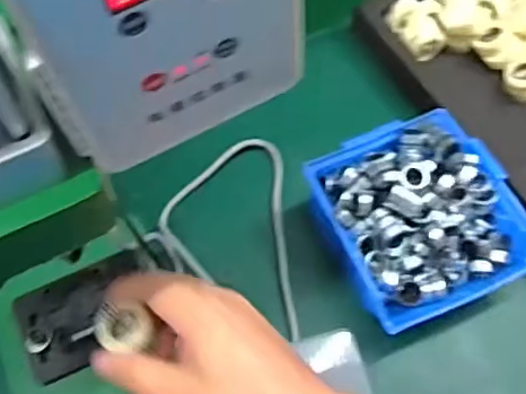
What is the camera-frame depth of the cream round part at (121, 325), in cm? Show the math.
Edge pixels: (93, 328), (158, 328)
True size parallel to the image plane ~ 3.8 cm
Size in pixels = 158 - 93 = 65 px
Focal length ~ 650 px
Depth = focal length * true size / size in pixels = 650 * 3.8 / 65 = 38.0 cm
